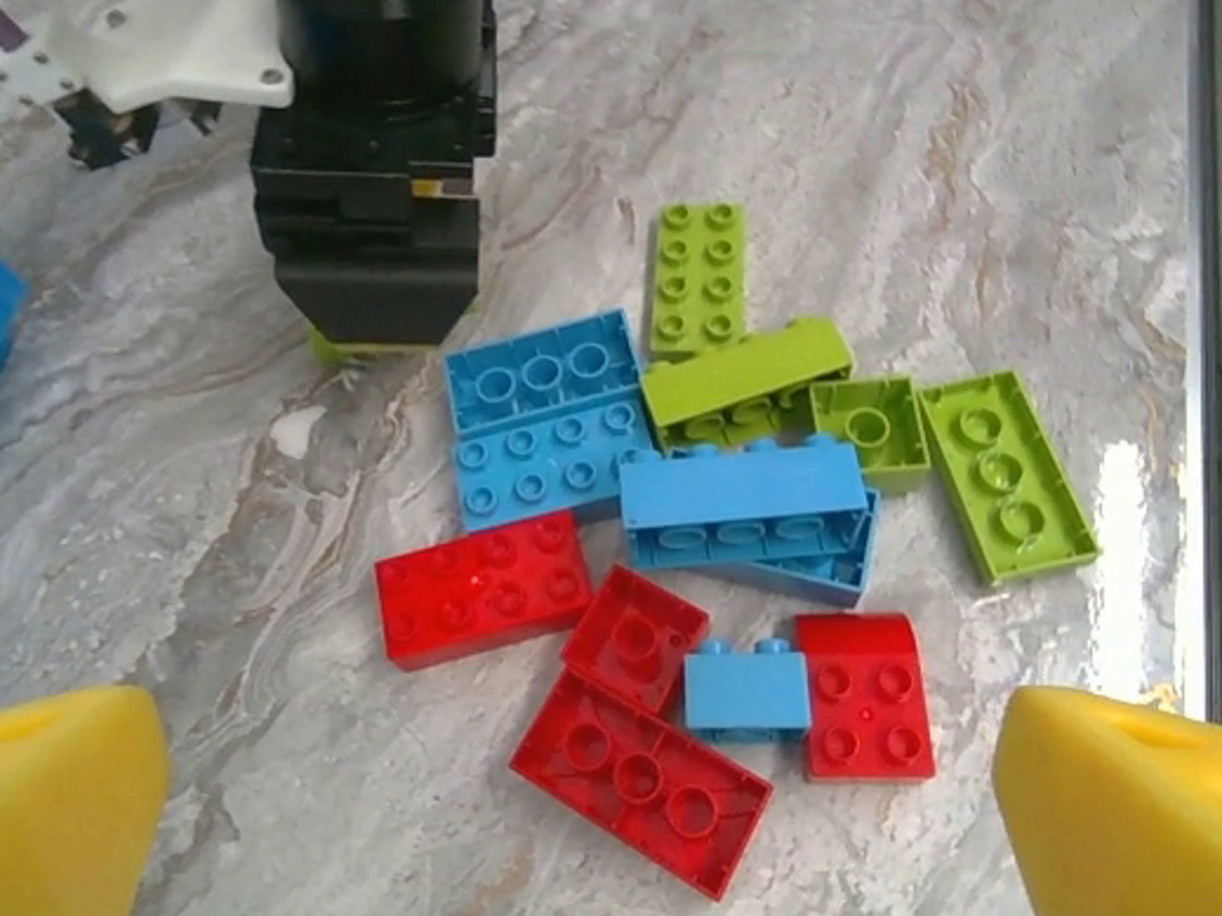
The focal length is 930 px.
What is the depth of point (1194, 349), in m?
0.301
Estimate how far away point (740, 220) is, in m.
0.340
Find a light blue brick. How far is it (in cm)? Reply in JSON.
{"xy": [745, 698], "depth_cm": 24.1}
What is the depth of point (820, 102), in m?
0.375
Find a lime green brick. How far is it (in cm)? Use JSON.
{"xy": [1027, 528], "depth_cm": 27.4}
